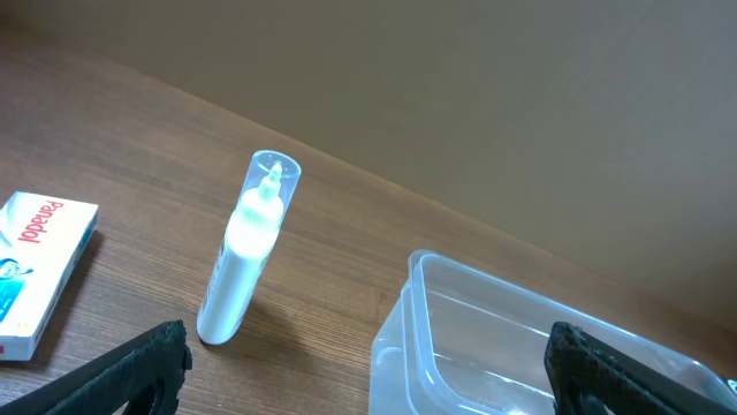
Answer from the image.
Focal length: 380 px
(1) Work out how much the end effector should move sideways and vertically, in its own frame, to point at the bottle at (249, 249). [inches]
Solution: Left: 2.7 in, down: 1.7 in
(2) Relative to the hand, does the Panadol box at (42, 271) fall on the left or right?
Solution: Left
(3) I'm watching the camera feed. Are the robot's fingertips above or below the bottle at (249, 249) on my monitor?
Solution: Below
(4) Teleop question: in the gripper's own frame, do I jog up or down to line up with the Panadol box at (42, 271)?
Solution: Down
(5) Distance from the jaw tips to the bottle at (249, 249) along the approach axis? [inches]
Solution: Around 4.4 in
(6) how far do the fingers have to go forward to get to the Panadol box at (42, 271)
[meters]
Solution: Around 0.110 m
